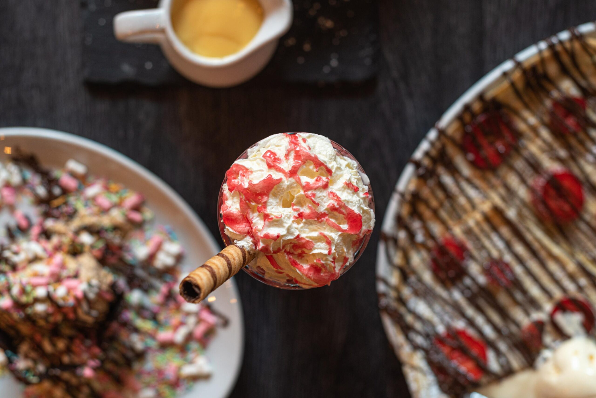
The estimated width of the red strawberry slice at (487, 140) is 0.034 metres.
To grasp the glass cup at (255, 271), the gripper must open about 0.085 metres.
Comparing the glass cup at (255, 271) with the red strawberry slice at (487, 140), the object at greater depth is the red strawberry slice.
